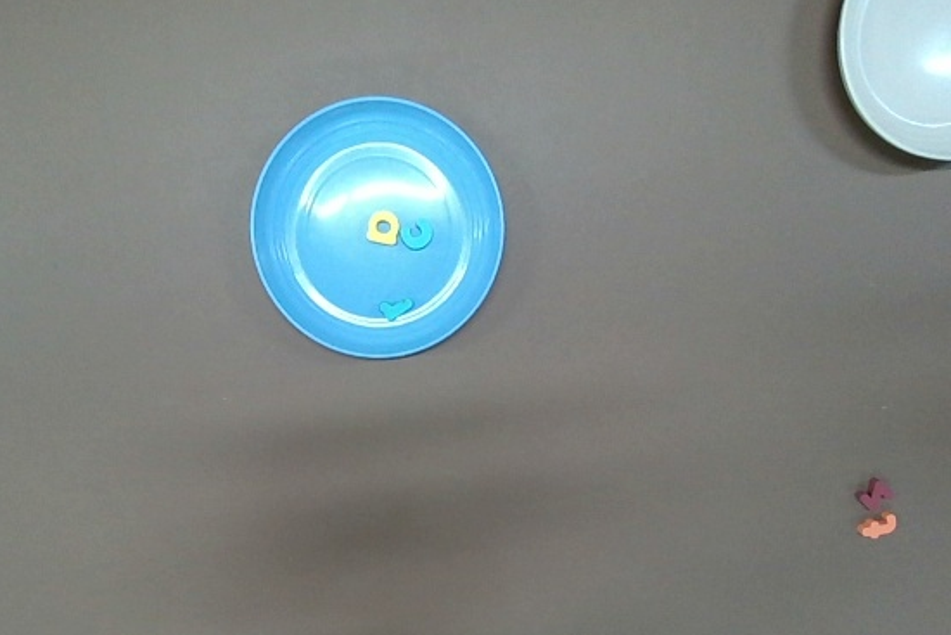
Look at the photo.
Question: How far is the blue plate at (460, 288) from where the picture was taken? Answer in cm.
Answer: Around 54 centimeters.

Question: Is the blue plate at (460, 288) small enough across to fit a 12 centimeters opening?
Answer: Nope.

